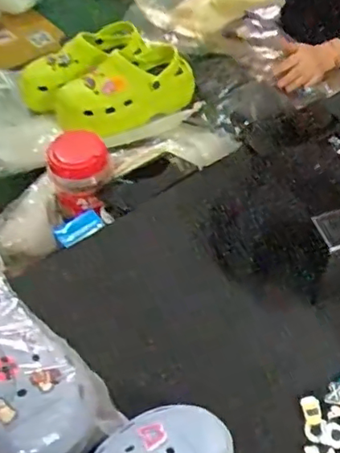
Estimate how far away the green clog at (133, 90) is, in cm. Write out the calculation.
Edge pixels: (55, 117), (189, 63)
Physical span ≈ 25.7 cm
Apparent span = √((189 − 55)² + (117 − 63)²) = 144 px
Focal length ≈ 560 px
Distance from the camera = focal length × physical span / apparent span = 560 × 25.7 / 144 = 99.9 cm
